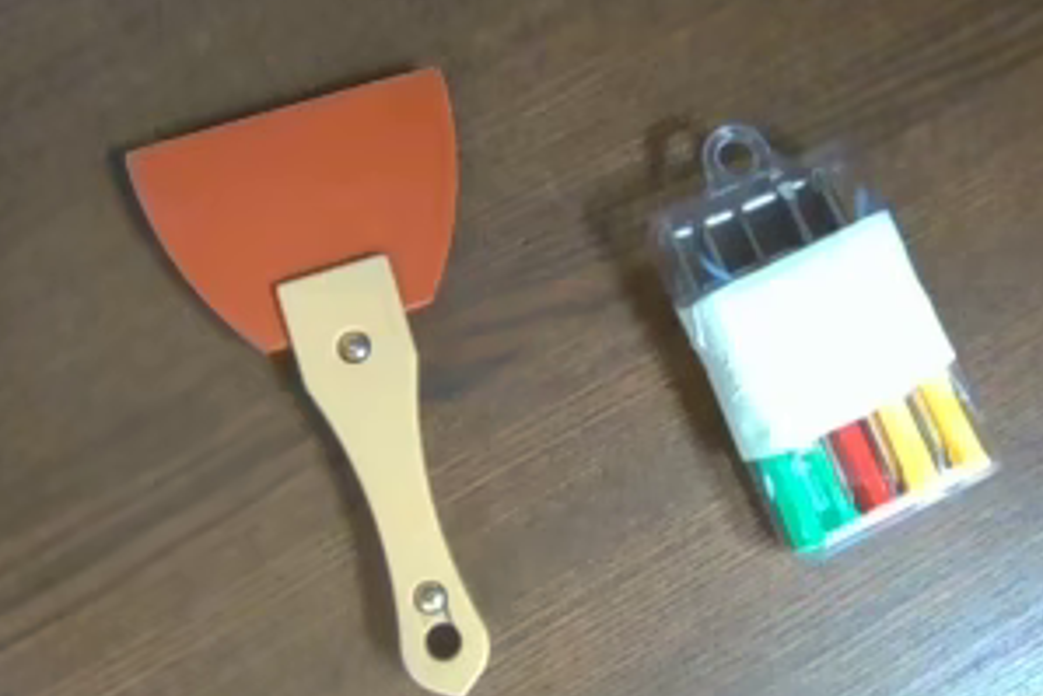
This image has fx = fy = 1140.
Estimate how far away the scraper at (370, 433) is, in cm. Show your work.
Actual span ≈ 17.9 cm
Edges: (282, 111), (442, 694)
Apparent span = √((442 − 282)² + (694 − 111)²) = 605 px
Depth = focal length × actual span ÷ apparent span = 1140 × 17.9 ÷ 605 = 33.7 cm
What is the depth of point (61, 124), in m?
0.356
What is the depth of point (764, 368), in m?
0.329
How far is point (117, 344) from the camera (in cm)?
34.6
